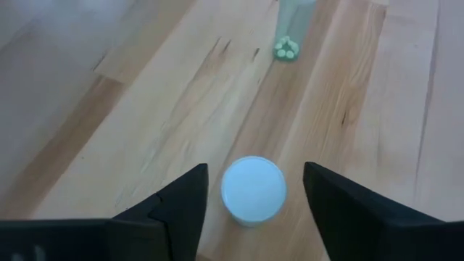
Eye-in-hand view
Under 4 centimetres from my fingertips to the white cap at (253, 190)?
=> Yes.
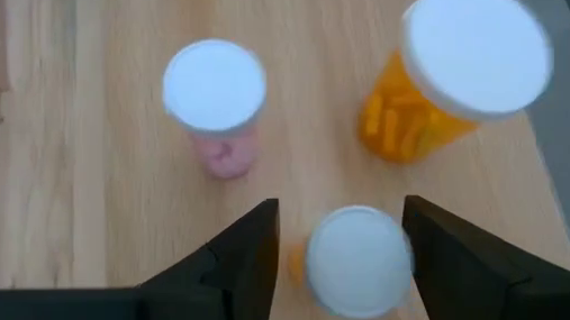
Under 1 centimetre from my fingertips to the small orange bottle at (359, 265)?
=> No.
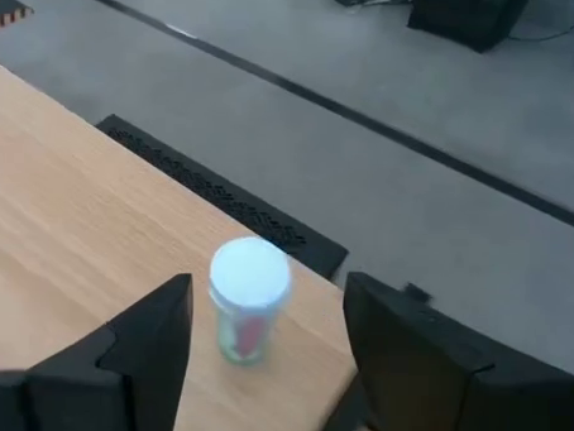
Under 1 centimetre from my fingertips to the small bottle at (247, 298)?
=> No.
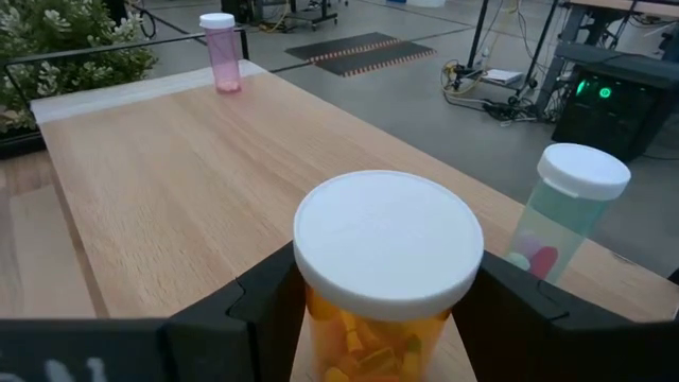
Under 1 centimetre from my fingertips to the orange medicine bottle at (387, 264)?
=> No.
